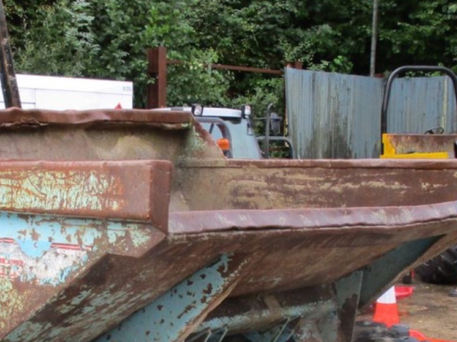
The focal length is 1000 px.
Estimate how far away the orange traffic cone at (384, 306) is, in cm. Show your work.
Edge pixels: (388, 288), (393, 325)
Actual size: about 24.3 cm
Apparent size = sqrt((393 - 388)^2 + (325 - 288)^2) = 37 px
Depth = focal length * actual size / apparent size = 1000 * 24.3 / 37 = 656.8 cm
